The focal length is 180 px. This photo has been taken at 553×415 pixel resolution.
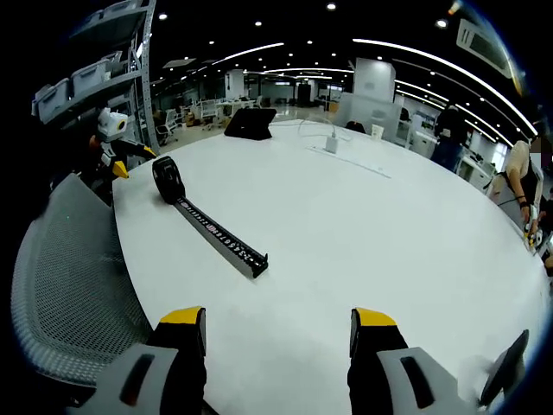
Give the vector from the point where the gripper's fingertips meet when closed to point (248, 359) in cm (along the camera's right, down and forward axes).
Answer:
(-3.1, 6.4, 0.3)

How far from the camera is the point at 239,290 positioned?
186mm

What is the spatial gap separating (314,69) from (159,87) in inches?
188.08

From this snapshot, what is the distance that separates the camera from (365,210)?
30.8cm

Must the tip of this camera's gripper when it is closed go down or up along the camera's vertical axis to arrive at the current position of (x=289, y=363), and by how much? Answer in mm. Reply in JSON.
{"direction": "down", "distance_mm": 67}

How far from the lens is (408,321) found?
0.483 ft

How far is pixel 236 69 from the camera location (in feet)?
14.017

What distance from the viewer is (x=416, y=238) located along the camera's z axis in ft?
0.828

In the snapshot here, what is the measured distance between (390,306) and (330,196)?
228 mm

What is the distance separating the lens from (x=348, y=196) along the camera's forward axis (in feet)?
1.125

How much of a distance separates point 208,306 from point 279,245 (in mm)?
118

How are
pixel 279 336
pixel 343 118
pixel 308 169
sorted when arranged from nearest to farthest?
1. pixel 279 336
2. pixel 308 169
3. pixel 343 118

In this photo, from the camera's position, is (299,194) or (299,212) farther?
(299,194)

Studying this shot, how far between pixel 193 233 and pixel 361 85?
5.242 meters

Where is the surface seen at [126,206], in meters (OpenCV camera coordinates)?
(-0.339, -0.030, 0.307)

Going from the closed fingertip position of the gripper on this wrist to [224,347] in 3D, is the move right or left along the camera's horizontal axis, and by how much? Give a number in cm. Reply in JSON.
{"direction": "left", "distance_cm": 5.4}

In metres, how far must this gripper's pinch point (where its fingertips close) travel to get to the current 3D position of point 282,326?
0.052

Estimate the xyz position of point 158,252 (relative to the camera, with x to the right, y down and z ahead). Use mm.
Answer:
(-171, 47, 220)

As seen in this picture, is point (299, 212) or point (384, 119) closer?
point (299, 212)

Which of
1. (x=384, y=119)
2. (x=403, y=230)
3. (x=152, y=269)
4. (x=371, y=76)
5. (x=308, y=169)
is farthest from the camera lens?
(x=371, y=76)

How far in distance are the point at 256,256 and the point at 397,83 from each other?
6449mm

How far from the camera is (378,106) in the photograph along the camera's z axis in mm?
887

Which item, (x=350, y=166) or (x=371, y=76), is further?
(x=371, y=76)

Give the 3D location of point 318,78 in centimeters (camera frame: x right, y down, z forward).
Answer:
(129.2, -450.8, 446.6)

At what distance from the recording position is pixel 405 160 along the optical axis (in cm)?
59.7

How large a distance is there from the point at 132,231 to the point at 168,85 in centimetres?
606.7

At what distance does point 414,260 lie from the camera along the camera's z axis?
8.48 inches
